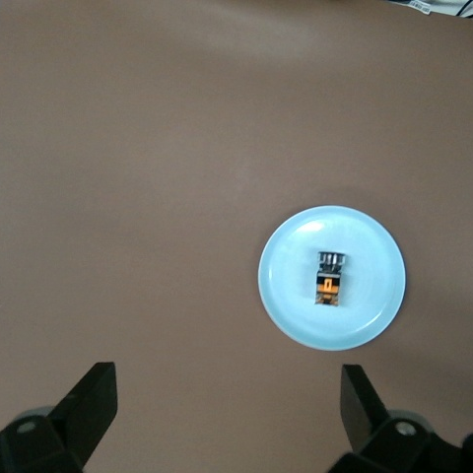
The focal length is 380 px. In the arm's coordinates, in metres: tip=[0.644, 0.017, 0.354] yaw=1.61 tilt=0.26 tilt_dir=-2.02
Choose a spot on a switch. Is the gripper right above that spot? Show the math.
Switch: at (328, 278)
Where the gripper would land: (307, 295)
Error right in the image: about 0.029 m
Error up in the image: about 0.024 m
Image right, in the arm's axes = (cos(yaw), sin(yaw)) = (cos(1.61), sin(1.61)) = (-0.039, 0.999)
Image up, in the arm's axes = (-sin(yaw), cos(yaw)) = (-0.999, -0.039)
Move = error right * image right + error up * image up = 0.029 * (-0.039, 0.999) + 0.024 * (-0.999, -0.039) = (-0.025, 0.028) m
Goal = tip + move = (0.644, 0.017) + (-0.025, 0.028) = (0.619, 0.045) m
Distance to move = sqrt((-0.025)^2 + 0.028^2) = 0.038 m
Lined up (within 0.02 m)? 0.038 >= 0.02, so no
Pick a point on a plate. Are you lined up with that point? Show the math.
Plate: at (373, 247)
Where the gripper would land: (307, 295)
Error right in the image: about 0.086 m
Error up in the image: about 0.062 m
Image right, in the arm's axes = (cos(yaw), sin(yaw)) = (cos(1.61), sin(1.61)) = (-0.039, 0.999)
Image up, in the arm's axes = (-sin(yaw), cos(yaw)) = (-0.999, -0.039)
Move = error right * image right + error up * image up = 0.086 * (-0.039, 0.999) + 0.062 * (-0.999, -0.039) = (-0.065, 0.083) m
Goal = tip + move = (0.644, 0.017) + (-0.065, 0.083) = (0.579, 0.100) m
Distance to move = sqrt((-0.065)^2 + 0.083^2) = 0.105 m
Lined up (within 0.02 m)? 0.105 >= 0.02, so no
